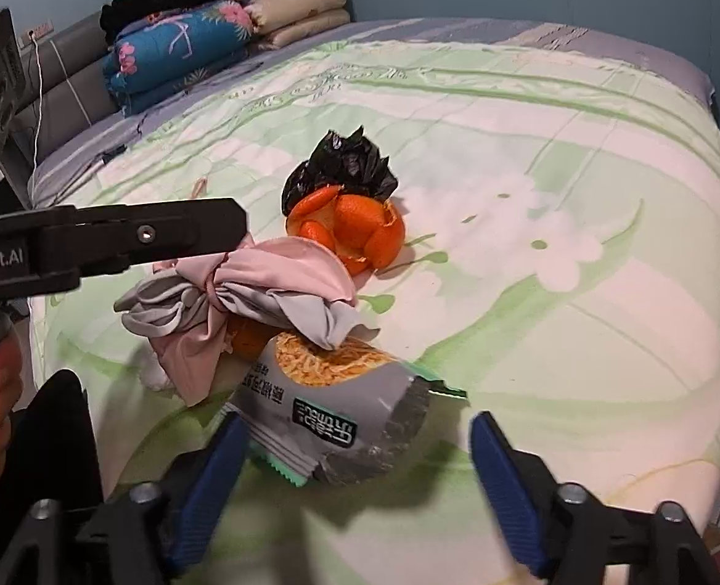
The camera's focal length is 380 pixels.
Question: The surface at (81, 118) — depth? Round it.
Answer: Looks like 136 cm.

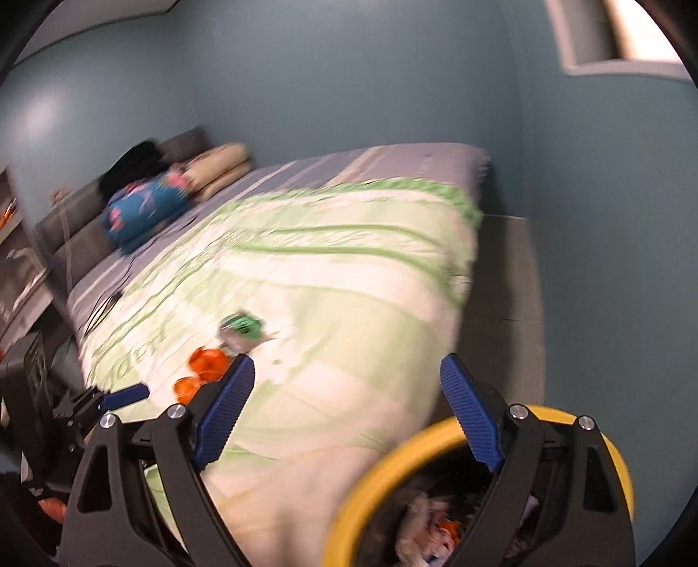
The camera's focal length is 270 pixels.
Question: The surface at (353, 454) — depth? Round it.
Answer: Looks like 23 cm.

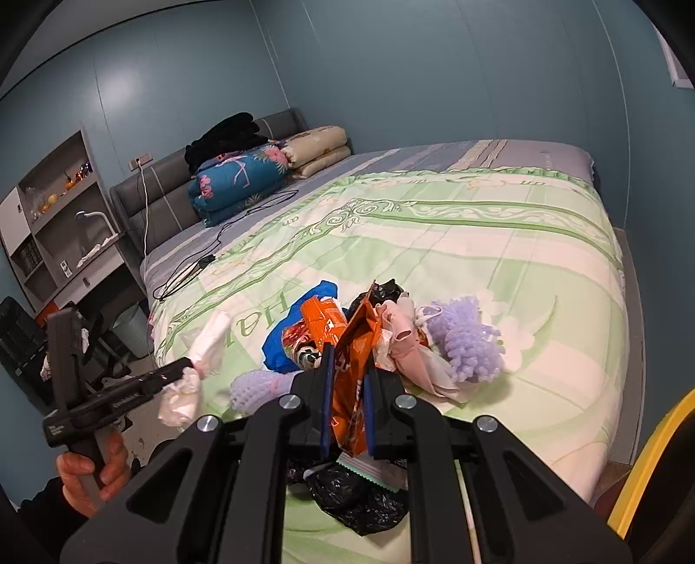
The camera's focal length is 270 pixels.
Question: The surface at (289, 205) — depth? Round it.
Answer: Looks like 121 cm.

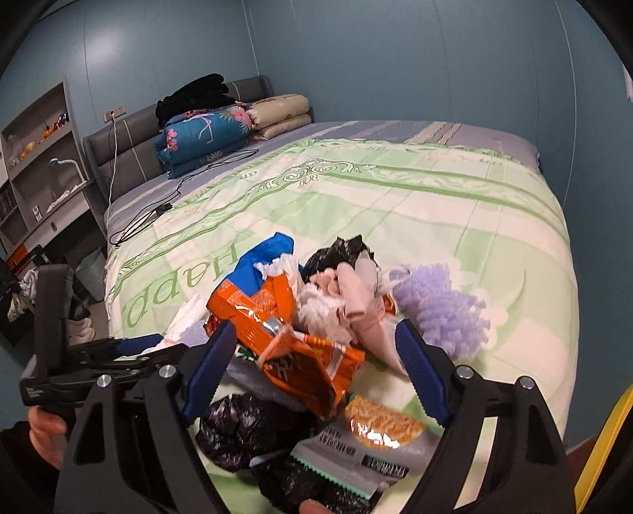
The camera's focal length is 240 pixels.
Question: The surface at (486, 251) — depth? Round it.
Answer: Looks like 24 cm.

